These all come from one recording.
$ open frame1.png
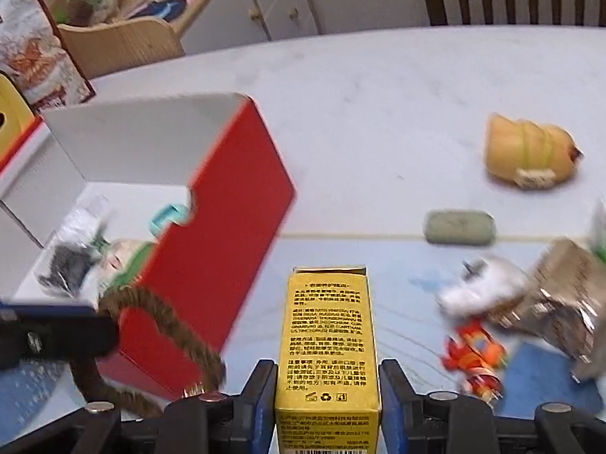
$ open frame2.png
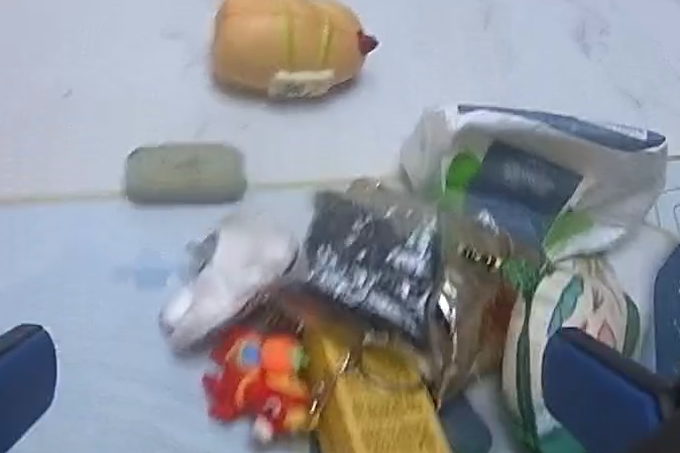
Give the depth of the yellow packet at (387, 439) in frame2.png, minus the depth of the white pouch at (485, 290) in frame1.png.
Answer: -77 millimeters
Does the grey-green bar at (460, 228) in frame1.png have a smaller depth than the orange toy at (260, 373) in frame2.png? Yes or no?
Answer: No
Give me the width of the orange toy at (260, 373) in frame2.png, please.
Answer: 35 millimeters
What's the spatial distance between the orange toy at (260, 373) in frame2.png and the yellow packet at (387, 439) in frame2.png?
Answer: 49 millimeters
